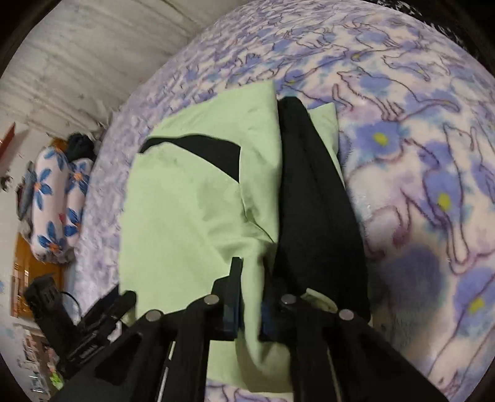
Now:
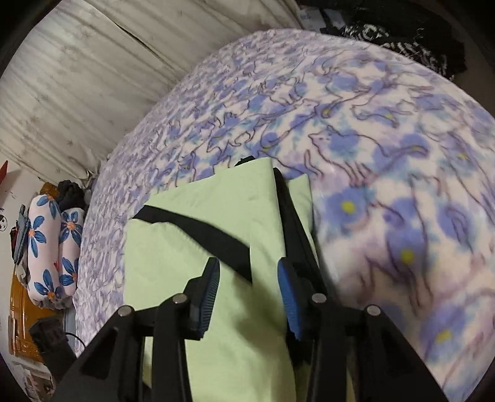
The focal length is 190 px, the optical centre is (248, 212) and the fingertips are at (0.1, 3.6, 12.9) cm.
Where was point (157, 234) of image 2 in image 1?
[158, 160]
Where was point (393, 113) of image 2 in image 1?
[424, 70]
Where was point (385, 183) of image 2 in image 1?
[419, 124]
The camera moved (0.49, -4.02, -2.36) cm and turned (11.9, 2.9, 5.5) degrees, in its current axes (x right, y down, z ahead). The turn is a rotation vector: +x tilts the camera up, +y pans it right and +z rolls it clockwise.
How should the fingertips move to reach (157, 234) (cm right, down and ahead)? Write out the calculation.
Same point in image 1: (158, 160)
Lens distortion: too large to triangulate
Depth by eye ≈ 22.9 cm
Right of the camera ≈ -12.0 cm
Down from the camera ≈ 2.9 cm
From the fingertips = (right, down, depth) - fingertips = (-12.0, 2.9, 22.9) - (0.1, 3.6, 12.9) = (-12.1, -0.7, 10.0) cm
Is that point where the fingertips would close? no
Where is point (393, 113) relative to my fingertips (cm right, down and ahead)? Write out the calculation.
Same point in image 1: (424, 70)
Lens distortion: too large to triangulate
Depth by eye ≈ 16.7 cm
Right of the camera ≈ 19.0 cm
Down from the camera ≈ -13.1 cm
From the fingertips = (right, down, depth) - fingertips = (19.0, -13.1, 16.7) - (0.1, 3.6, 12.9) = (18.9, -16.7, 3.8) cm
Is that point where the fingertips would close? no
